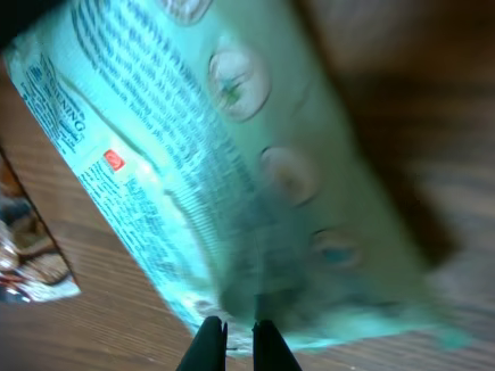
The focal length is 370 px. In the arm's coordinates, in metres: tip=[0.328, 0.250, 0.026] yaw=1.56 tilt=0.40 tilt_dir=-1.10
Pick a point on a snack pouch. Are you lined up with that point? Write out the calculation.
Snack pouch: at (174, 89)
Spot straight below the gripper: (285, 257)
Gap right in the picture ≈ -0.029 m
Gap up in the picture ≈ 0.054 m
Picture right, in the arm's axes = (cos(yaw), sin(yaw)) = (cos(1.56), sin(1.56)) = (0.011, 1.000)
Picture up, in the arm's axes = (-sin(yaw), cos(yaw)) = (-1.000, 0.011)
Move = gap right × picture right + gap up × picture up = -0.029 × (0.011, 1.000) + 0.054 × (-1.000, 0.011) = (-0.054, -0.028) m
Target = tip + move = (0.328, 0.250) + (-0.054, -0.028) = (0.274, 0.222) m
Distance to move = √((-0.054)² + (-0.028)²) = 0.061 m
Lined up (within 0.02 m)? 0.061 ≥ 0.02, so no
